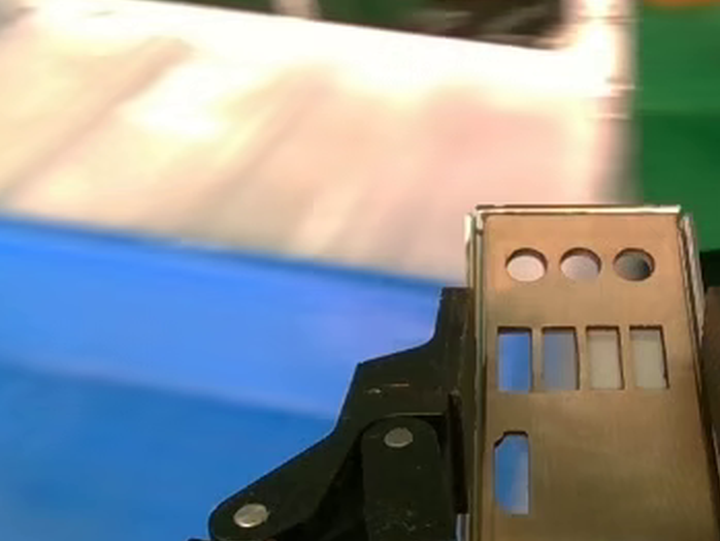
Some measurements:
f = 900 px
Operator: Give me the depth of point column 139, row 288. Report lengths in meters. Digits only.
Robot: 0.405
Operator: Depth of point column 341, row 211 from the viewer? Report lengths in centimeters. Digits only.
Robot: 56.3
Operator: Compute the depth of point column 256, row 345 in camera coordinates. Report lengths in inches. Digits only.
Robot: 15.7
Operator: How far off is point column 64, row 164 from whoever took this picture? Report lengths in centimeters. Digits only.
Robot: 64.8
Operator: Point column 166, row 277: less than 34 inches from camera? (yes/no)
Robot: Yes.
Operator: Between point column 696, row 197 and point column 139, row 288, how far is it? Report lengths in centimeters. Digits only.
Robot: 107.5
